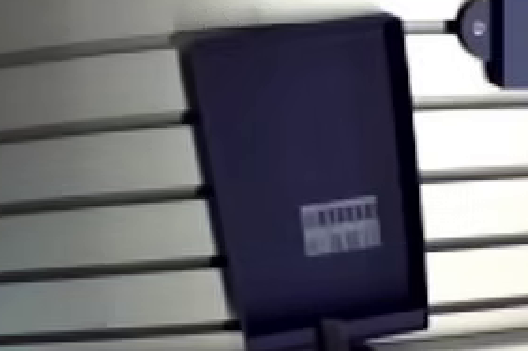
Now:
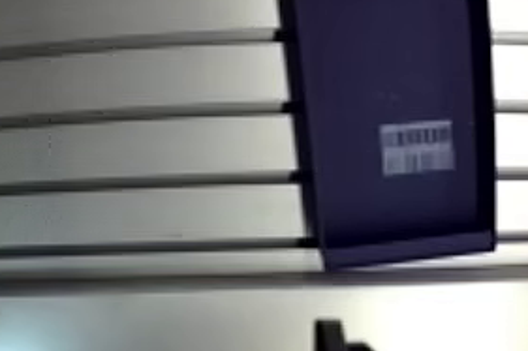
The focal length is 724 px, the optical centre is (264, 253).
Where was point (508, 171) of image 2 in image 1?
[438, 243]
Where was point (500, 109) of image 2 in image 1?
[426, 180]
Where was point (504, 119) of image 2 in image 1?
[431, 189]
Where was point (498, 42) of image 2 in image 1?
[422, 108]
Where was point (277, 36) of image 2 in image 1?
[185, 119]
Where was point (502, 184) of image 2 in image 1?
[433, 256]
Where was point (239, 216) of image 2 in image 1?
[160, 303]
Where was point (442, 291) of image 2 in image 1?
out of view
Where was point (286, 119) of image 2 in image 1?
[201, 204]
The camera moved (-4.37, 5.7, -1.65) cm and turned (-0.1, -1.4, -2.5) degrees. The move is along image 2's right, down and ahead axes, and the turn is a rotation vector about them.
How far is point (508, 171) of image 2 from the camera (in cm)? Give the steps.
In image 1: (438, 243)
Lens distortion: too large to triangulate
Depth ≈ 50.6 cm
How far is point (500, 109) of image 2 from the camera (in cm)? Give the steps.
In image 1: (426, 180)
Lens distortion: too large to triangulate
Depth ≈ 49.0 cm
